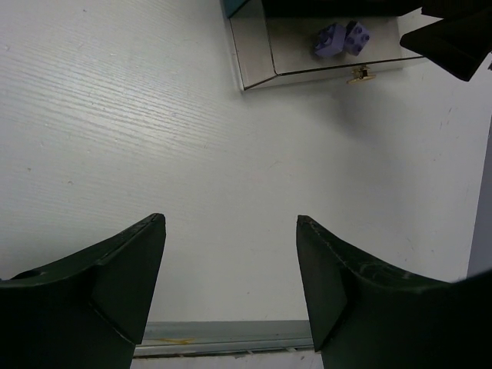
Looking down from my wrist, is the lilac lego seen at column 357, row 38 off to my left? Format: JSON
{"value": false}

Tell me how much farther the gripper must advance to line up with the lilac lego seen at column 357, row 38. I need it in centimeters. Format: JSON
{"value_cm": 32.4}

